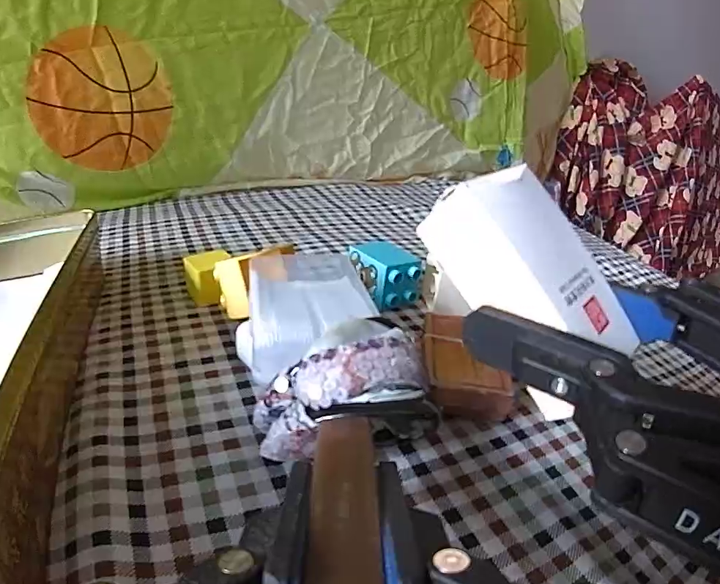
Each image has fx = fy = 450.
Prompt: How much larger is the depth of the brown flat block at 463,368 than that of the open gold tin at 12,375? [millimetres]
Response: Around 89 mm.

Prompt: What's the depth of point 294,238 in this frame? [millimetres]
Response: Around 386 mm.

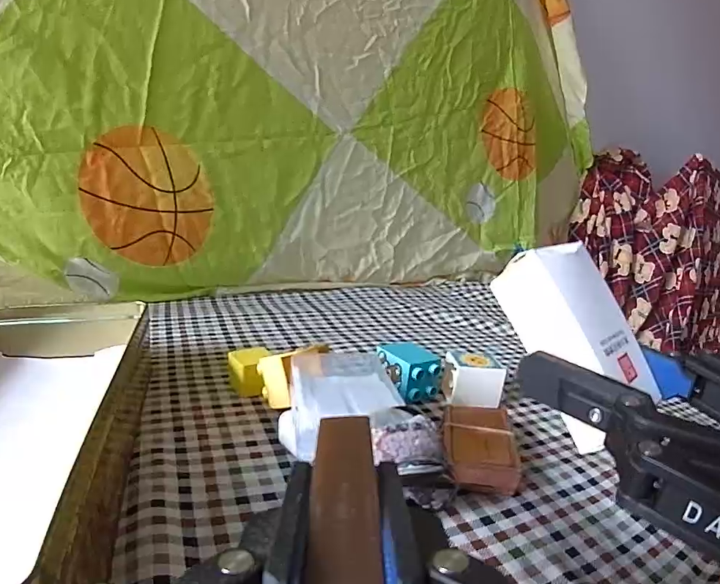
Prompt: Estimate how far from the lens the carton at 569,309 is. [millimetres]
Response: Around 150 mm.

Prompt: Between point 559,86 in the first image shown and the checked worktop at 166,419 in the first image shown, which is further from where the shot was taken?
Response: Point 559,86 in the first image shown.

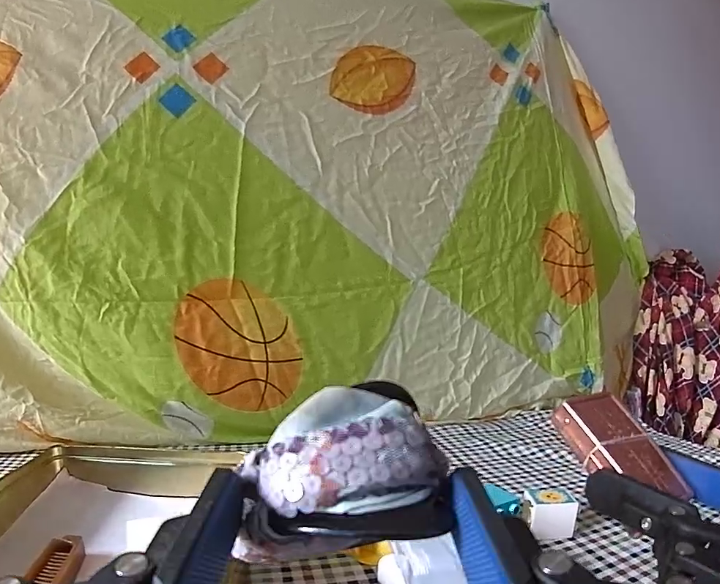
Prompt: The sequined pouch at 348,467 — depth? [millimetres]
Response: Around 100 mm.

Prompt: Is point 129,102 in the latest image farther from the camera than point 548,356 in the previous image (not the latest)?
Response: Yes.

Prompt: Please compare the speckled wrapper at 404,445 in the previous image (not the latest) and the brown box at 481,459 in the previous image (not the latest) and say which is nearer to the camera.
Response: The speckled wrapper.

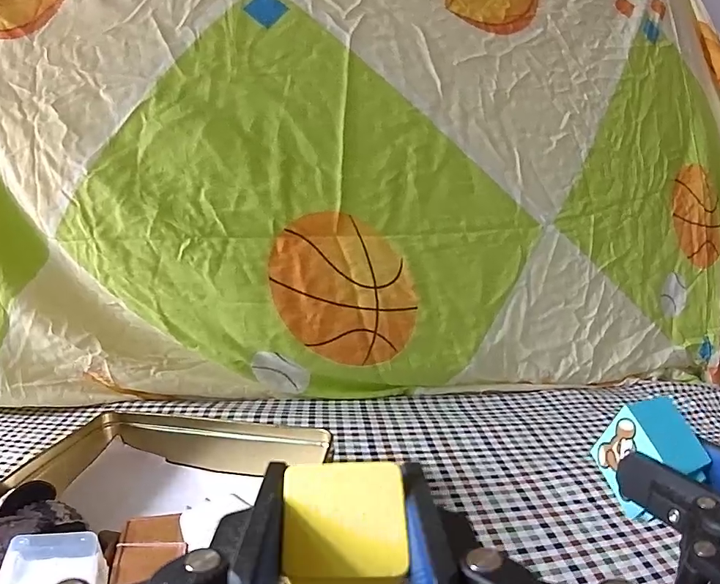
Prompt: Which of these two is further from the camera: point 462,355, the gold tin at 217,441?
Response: Point 462,355.

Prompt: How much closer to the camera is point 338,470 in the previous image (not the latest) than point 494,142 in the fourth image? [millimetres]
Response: 371 mm.

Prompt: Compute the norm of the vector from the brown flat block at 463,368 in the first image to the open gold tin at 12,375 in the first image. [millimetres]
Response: Around 187 mm.

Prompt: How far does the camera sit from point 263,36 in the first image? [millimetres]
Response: Around 429 mm.

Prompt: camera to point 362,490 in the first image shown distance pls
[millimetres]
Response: Around 98 mm.

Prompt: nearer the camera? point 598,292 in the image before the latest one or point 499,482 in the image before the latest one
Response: Point 499,482 in the image before the latest one.

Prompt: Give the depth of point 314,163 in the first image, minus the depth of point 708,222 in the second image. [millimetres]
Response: -254 mm.

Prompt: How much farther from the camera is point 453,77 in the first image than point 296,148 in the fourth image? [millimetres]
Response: 158 mm.

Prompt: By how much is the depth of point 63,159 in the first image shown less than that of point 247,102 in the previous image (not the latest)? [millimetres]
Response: 162 mm.

